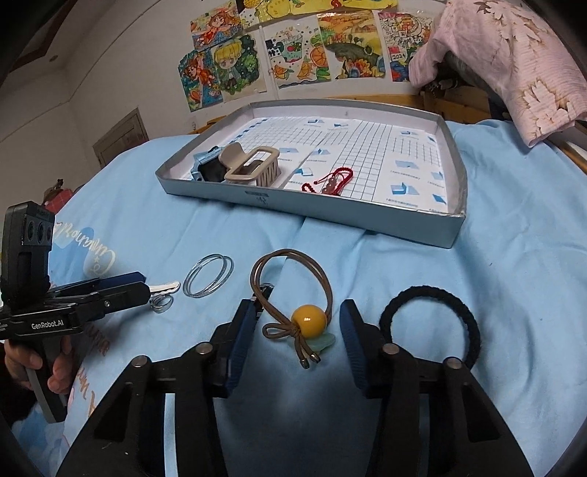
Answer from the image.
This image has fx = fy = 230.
What's the minimum gripper opening that fits around the yellow bead in inches?
Answer: 0.6 inches.
Which is nearer in depth, the yellow bead or the blue bedsheet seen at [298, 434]?
Answer: The blue bedsheet.
